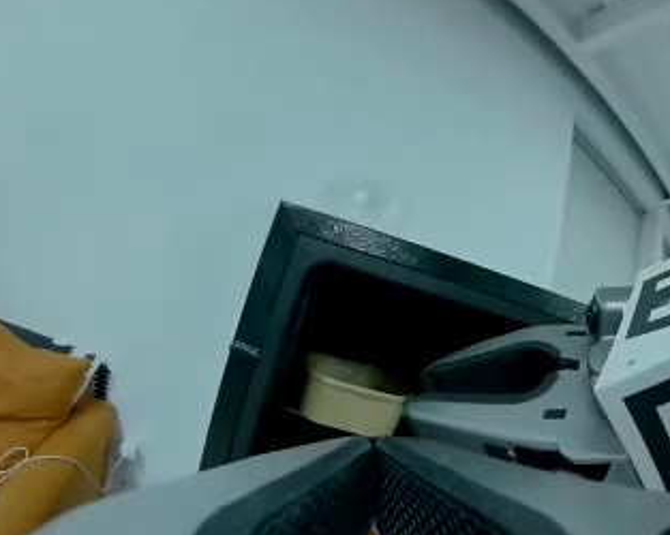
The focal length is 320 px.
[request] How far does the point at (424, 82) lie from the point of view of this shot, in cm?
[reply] Its depth is about 113.0 cm.
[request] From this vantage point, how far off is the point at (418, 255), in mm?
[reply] About 228 mm.
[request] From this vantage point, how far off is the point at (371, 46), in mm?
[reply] It's roughly 1058 mm from the lens.
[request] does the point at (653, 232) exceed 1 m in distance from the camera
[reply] yes
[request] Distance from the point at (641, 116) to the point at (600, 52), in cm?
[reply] Approximately 61.7 cm.
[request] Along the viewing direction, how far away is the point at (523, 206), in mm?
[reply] That's 1299 mm.
